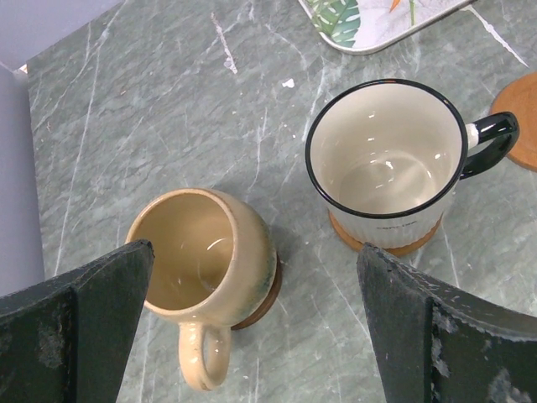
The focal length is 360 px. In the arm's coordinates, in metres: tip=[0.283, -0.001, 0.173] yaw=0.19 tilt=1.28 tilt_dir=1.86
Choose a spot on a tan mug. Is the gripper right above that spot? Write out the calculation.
Tan mug: at (227, 277)
Where the gripper would land: (323, 296)
Gap right in the image ≈ -0.042 m
Gap up in the image ≈ 0.001 m
Image right, in the arm's axes = (cos(yaw), sin(yaw)) = (cos(0.19), sin(0.19)) = (0.982, 0.189)
Image up, in the arm's axes = (-sin(yaw), cos(yaw)) = (-0.189, 0.982)
Move = gap right × image right + gap up × image up = -0.042 × (0.982, 0.189) + 0.001 × (-0.189, 0.982) = (-0.041, -0.007) m
Goal = tip + move = (0.283, -0.001) + (-0.041, -0.007) = (0.242, -0.008) m
Distance to move = √((-0.041)² + (-0.007)²) = 0.042 m
Lined up (within 0.02 m)? 0.042 ≥ 0.02, so no
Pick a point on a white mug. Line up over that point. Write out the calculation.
White mug: at (390, 142)
Where the gripper would land: (323, 296)
Gap right in the image ≈ 0.063 m
Gap up in the image ≈ 0.102 m
Image right, in the arm's axes = (cos(yaw), sin(yaw)) = (cos(0.19), sin(0.19)) = (0.982, 0.189)
Image up, in the arm's axes = (-sin(yaw), cos(yaw)) = (-0.189, 0.982)
Move = gap right × image right + gap up × image up = 0.063 × (0.982, 0.189) + 0.102 × (-0.189, 0.982) = (0.043, 0.112) m
Goal = tip + move = (0.283, -0.001) + (0.043, 0.112) = (0.326, 0.111) m
Distance to move = √(0.043² + 0.112²) = 0.120 m
Lined up before moving (within 0.02 m)? 0.120 ≥ 0.02, so no
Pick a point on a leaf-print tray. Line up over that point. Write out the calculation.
Leaf-print tray: at (361, 25)
Where the gripper would land: (323, 296)
Gap right in the image ≈ 0.053 m
Gap up in the image ≈ 0.260 m
Image right, in the arm's axes = (cos(yaw), sin(yaw)) = (cos(0.19), sin(0.19)) = (0.982, 0.189)
Image up, in the arm's axes = (-sin(yaw), cos(yaw)) = (-0.189, 0.982)
Move = gap right × image right + gap up × image up = 0.053 × (0.982, 0.189) + 0.260 × (-0.189, 0.982) = (0.003, 0.265) m
Goal = tip + move = (0.283, -0.001) + (0.003, 0.265) = (0.286, 0.264) m
Distance to move = √(0.003² + 0.265²) = 0.265 m
Lined up before moving (within 0.02 m)? 0.265 ≥ 0.02, so no
